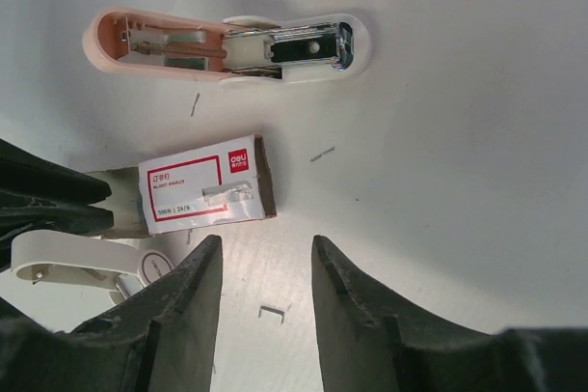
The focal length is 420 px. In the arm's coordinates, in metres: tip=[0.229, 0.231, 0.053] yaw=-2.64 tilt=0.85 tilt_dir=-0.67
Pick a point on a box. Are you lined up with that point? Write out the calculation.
Box: at (206, 187)
Going straight down, the gripper lands at: (309, 219)
Offset right in the picture ≈ -0.047 m
Offset up in the picture ≈ 0.014 m
Picture right, in the arm's axes = (cos(yaw), sin(yaw)) = (cos(-2.64), sin(-2.64)) = (-0.877, -0.481)
Picture up, in the arm's axes = (-sin(yaw), cos(yaw)) = (0.481, -0.877)
Move = offset right × picture right + offset up × picture up = -0.047 × (-0.877, -0.481) + 0.014 × (0.481, -0.877) = (0.048, 0.010) m
Goal = tip + move = (0.229, 0.231) + (0.048, 0.010) = (0.277, 0.241) m
Distance to move = √(0.048² + 0.010²) = 0.049 m
Lined up (within 0.02 m)? 0.049 ≥ 0.02, so no
